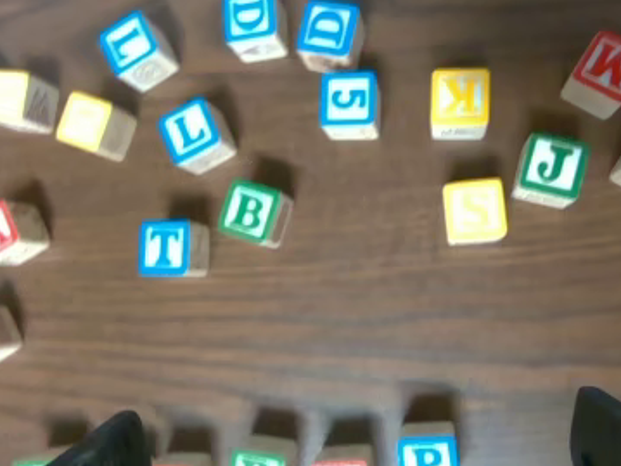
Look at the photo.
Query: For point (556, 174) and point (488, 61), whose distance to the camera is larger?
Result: point (488, 61)
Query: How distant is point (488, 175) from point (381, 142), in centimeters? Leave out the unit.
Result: 6.5
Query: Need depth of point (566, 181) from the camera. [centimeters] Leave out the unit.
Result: 27.7
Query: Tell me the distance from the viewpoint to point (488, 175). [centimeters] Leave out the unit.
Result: 31.5
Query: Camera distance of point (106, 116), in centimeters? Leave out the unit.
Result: 34.1
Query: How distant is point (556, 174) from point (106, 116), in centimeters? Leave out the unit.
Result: 25.6
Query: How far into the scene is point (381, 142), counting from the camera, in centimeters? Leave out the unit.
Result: 33.2
